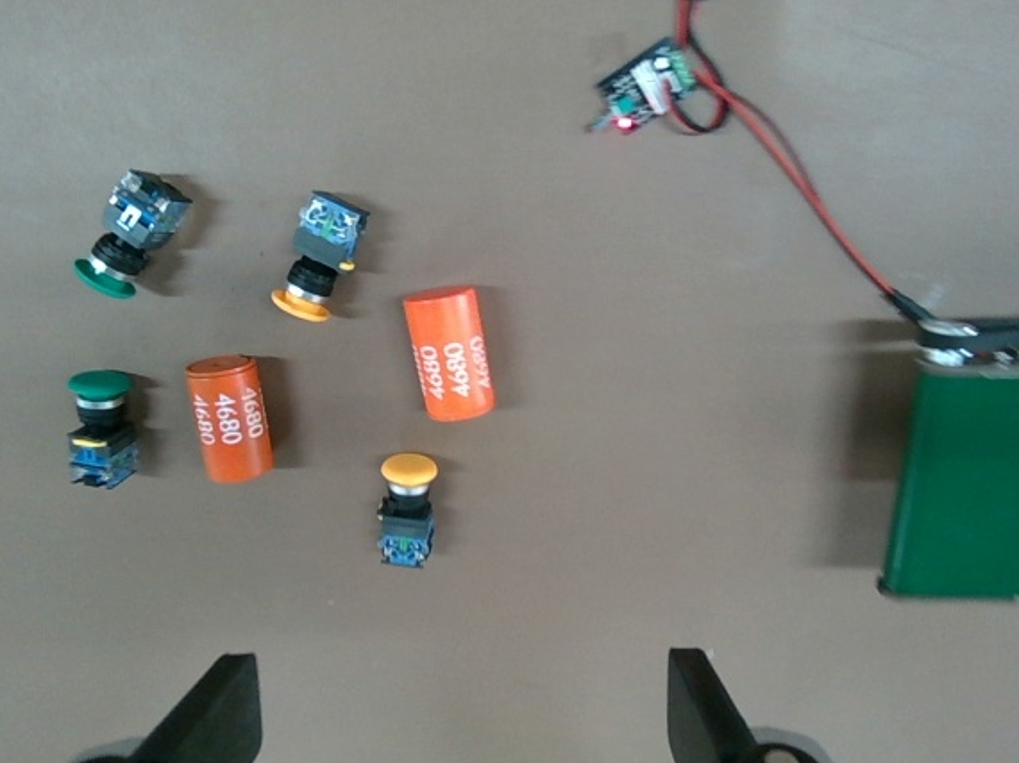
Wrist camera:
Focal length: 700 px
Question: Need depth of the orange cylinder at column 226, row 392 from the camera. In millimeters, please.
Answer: around 456 mm

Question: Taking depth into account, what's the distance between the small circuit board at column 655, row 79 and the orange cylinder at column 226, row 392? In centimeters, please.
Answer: around 33.2 cm

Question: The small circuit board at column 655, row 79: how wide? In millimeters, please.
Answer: around 33 mm

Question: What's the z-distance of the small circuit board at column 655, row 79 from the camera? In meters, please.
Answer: around 0.403 m

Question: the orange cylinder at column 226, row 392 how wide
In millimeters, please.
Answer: around 44 mm

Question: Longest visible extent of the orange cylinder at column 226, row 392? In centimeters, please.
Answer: around 8.8 cm

